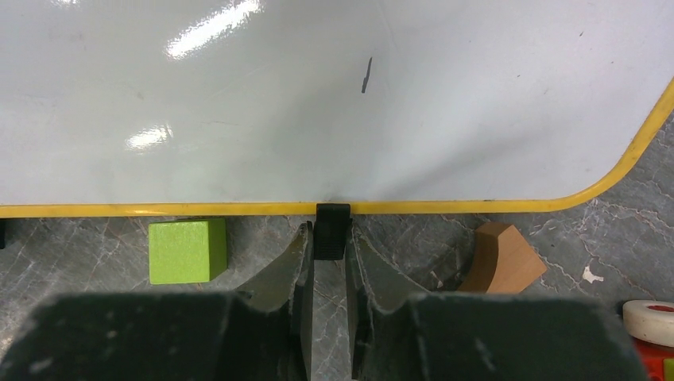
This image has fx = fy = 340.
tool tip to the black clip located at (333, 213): 0.014 metres
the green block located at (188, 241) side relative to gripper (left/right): left
